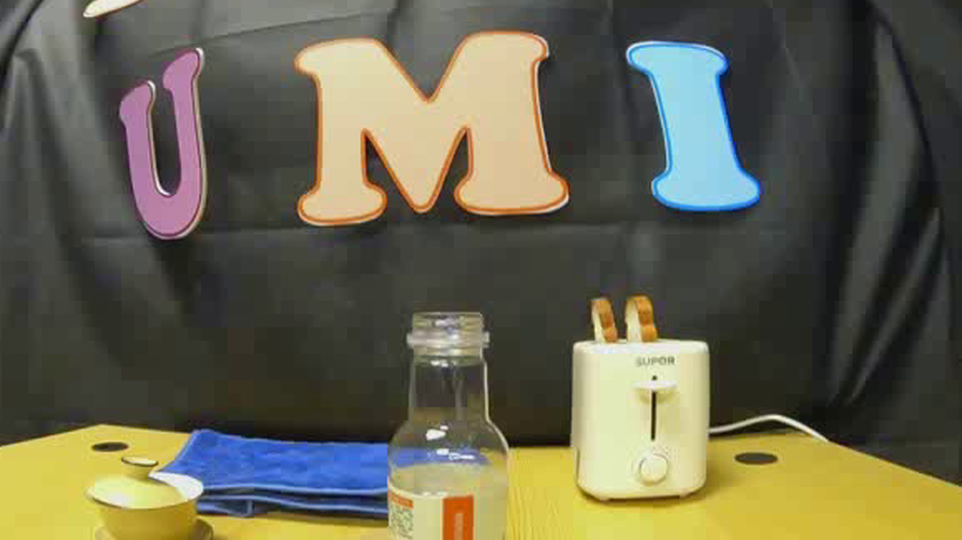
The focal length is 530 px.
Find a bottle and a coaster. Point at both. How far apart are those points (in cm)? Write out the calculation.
Bottle: at (447, 457), depth ≈ 24.4 cm
Coaster: at (203, 532), depth ≈ 35.8 cm
Offset in the image plane ≈ 21.2 cm
Depth offset = 35.8 - 24.4 = 11.4 cm
Distance = sqrt(offset in the image plane^2 + depth offset^2) = sqrt(21.2^2 + 11.4^2) = 24.1 cm
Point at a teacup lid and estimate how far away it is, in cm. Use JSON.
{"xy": [137, 490], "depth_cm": 32.8}
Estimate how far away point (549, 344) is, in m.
0.696
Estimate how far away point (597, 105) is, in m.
0.664
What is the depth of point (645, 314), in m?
0.544
